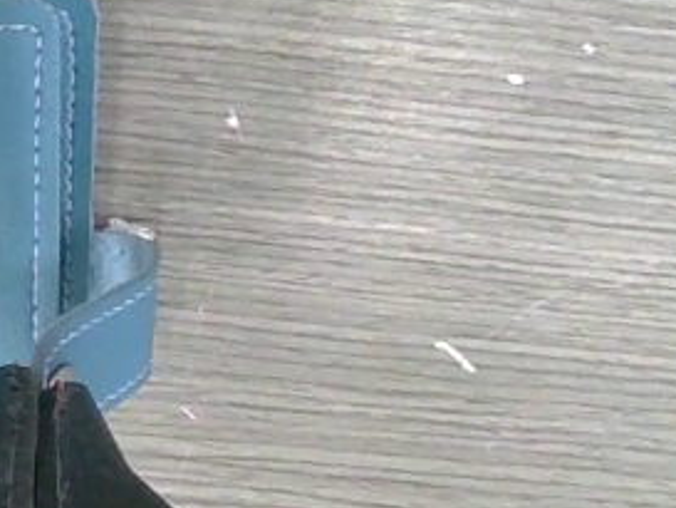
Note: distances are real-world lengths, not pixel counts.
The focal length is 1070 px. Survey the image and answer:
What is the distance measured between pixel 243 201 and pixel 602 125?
0.194 ft

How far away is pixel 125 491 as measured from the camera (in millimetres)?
99

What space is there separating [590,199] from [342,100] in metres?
0.047

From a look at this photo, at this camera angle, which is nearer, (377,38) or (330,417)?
(377,38)

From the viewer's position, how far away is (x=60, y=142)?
0.500 ft

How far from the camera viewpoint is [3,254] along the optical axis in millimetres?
156

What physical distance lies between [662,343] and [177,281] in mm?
89

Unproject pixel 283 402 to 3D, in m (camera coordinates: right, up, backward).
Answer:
(-0.011, -0.027, -0.201)

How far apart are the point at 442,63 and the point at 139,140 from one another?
4.9 cm

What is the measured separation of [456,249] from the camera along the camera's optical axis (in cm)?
19.5

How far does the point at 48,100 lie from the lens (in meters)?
0.149

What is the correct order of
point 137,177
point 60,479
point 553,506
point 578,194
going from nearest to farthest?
1. point 60,479
2. point 137,177
3. point 578,194
4. point 553,506

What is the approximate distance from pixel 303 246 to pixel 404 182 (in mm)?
20

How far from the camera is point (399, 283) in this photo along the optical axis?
19.5cm

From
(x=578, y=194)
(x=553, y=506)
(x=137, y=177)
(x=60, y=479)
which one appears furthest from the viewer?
(x=553, y=506)

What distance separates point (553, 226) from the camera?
19.7 cm

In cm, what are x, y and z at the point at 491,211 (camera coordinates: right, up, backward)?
(2.4, 0.7, -19.3)

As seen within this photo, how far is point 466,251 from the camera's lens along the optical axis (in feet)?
0.641

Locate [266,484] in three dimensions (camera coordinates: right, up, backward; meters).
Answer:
(-0.014, -0.044, -0.208)

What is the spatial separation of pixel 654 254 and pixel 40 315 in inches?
4.22

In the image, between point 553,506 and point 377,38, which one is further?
point 553,506

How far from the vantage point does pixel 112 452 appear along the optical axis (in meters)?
0.110
